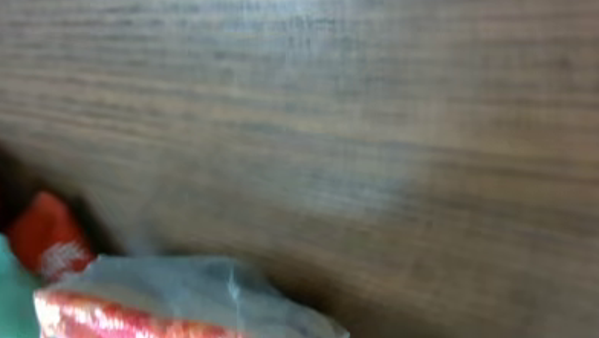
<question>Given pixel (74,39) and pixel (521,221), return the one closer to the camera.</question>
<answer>pixel (521,221)</answer>
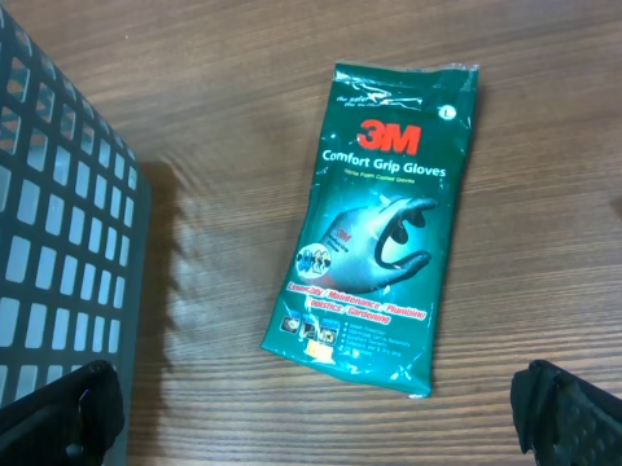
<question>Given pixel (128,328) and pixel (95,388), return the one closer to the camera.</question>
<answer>pixel (95,388)</answer>
